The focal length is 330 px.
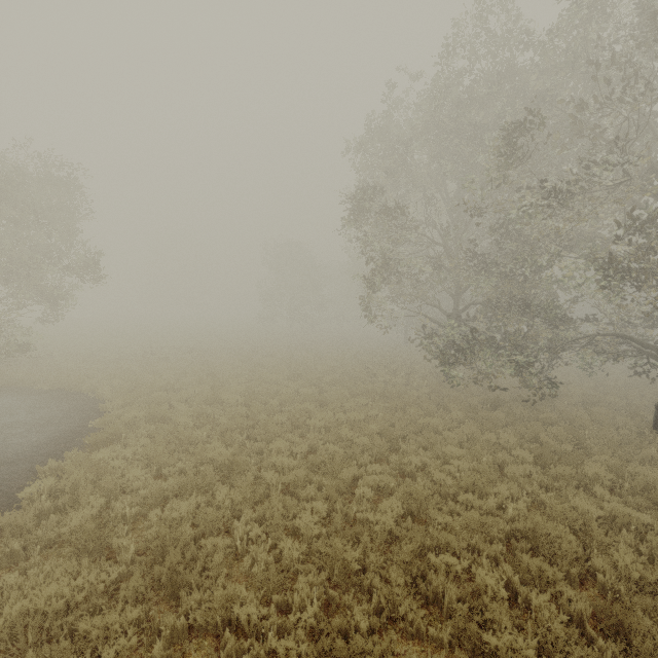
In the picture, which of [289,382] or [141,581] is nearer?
[141,581]

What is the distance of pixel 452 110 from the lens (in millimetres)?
14953

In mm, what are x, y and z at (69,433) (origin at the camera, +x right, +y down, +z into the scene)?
(-8316, 3343, 10539)

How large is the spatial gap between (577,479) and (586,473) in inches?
11.3

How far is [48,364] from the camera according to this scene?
17.6 meters

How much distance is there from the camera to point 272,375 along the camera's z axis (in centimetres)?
1716

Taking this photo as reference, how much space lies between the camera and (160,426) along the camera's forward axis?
426 inches

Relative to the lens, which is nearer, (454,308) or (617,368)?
(454,308)

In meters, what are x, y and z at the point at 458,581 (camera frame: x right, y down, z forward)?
(2.18, 4.26, 5.55)

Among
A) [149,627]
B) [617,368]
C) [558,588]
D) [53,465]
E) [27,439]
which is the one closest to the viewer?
[149,627]

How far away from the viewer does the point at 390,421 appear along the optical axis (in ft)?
40.8

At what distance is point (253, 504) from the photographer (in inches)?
269

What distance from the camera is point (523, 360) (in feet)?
43.3

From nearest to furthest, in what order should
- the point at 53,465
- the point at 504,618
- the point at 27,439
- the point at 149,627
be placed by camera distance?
the point at 504,618
the point at 149,627
the point at 53,465
the point at 27,439

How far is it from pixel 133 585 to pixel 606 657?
636 centimetres

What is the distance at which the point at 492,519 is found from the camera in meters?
6.66

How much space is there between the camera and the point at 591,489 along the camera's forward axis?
848cm

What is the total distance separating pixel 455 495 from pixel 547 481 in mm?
2487

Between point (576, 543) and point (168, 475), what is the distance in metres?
8.56

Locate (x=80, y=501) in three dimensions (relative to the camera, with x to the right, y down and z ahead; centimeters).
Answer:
(-486, 337, 643)

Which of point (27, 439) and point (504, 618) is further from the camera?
point (27, 439)
